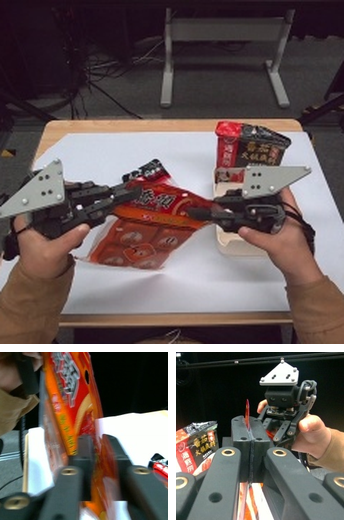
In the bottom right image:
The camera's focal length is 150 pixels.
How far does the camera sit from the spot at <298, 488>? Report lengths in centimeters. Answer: Around 5.5 centimeters.
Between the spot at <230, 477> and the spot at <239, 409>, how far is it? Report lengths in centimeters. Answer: Around 130.4 centimeters.
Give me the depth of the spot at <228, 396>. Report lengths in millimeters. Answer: Around 1316 millimeters.
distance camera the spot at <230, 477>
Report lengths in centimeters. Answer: Around 5.9 centimeters.
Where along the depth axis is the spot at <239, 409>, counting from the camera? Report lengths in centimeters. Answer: Around 132.8 centimeters.
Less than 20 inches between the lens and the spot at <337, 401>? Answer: No.
